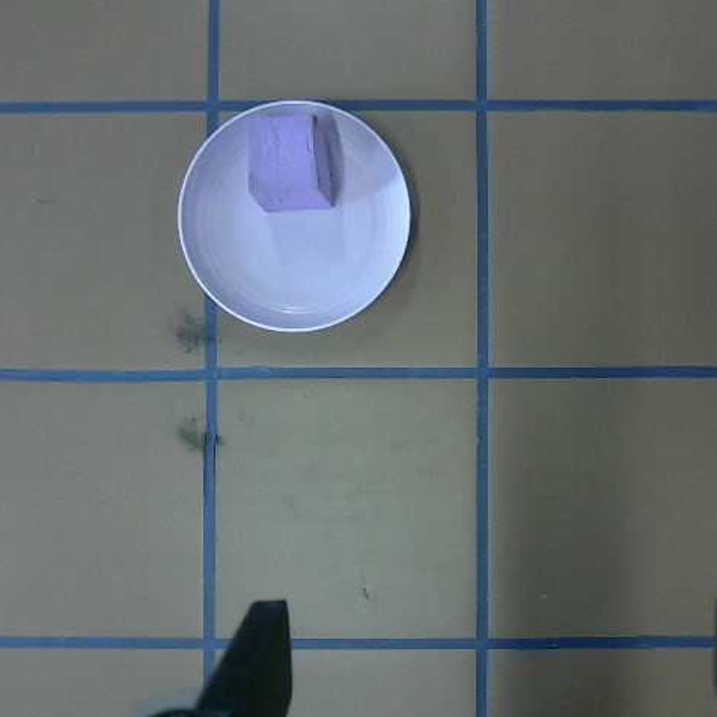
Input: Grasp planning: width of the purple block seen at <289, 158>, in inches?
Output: To fit around the purple block seen at <289, 158>, the fingers should spread 2.6 in.
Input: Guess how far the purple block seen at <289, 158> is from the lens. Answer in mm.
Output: Measured from the camera, the purple block seen at <289, 158> is 556 mm away.
